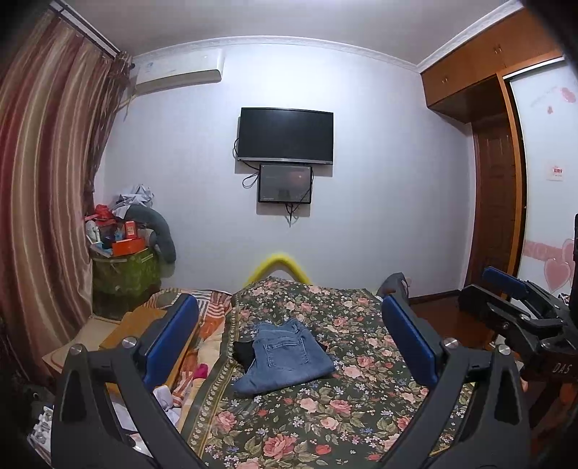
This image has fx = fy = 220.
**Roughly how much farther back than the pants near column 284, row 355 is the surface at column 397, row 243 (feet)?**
The difference in camera distance, the surface at column 397, row 243 minus the pants near column 284, row 355, is 4.3 ft.

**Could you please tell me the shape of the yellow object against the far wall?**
It is curved like an arch.

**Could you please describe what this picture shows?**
A bedroom is seen from behind a dark gripper with blue pads, with folded jeans lying on a floral bedspread, two dark screens on a white wall, striped curtains on the left and wooden cabinets on the right.

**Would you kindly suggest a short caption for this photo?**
Jeans on a floral bedspread

